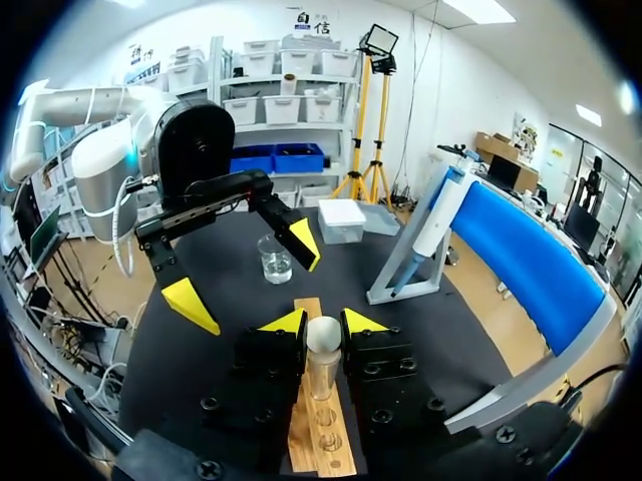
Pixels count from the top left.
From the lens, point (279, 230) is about 17.7 centimetres away.
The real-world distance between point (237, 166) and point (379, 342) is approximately 174.3 centimetres.
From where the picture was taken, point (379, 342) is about 8.1 centimetres away.
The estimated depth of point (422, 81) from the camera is 184.9 centimetres.
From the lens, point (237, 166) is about 154.5 centimetres away.
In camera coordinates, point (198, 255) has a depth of 47.1 centimetres.
